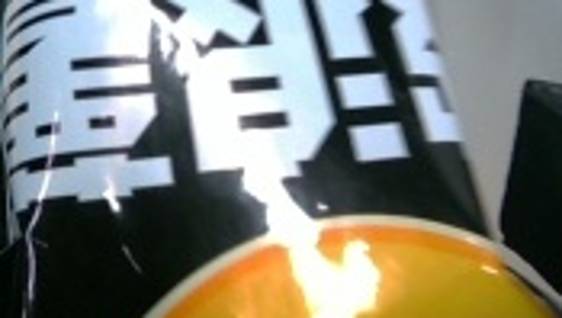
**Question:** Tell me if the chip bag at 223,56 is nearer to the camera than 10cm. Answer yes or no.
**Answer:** Yes.

